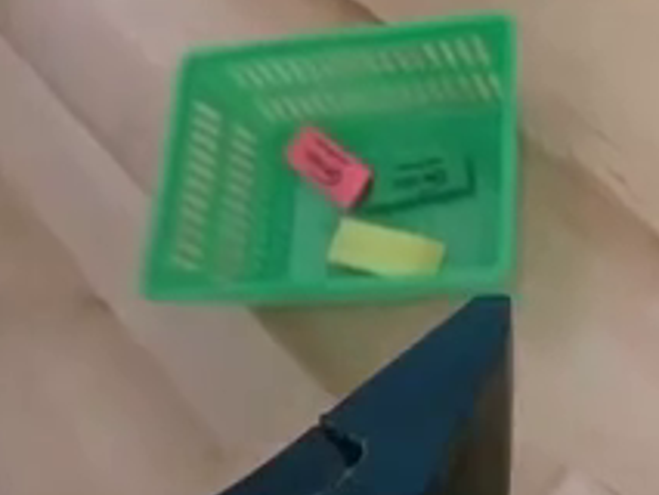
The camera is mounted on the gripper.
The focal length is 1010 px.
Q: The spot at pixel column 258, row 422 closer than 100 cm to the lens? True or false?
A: true
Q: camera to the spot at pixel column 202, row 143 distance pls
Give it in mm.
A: roughly 459 mm
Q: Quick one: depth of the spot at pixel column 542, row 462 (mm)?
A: roughly 390 mm
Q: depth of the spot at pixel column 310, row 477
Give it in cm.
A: roughly 6.9 cm
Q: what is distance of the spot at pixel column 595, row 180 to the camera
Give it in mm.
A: roughly 418 mm
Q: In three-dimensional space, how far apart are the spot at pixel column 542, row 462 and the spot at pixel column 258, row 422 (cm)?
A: roughly 12.5 cm
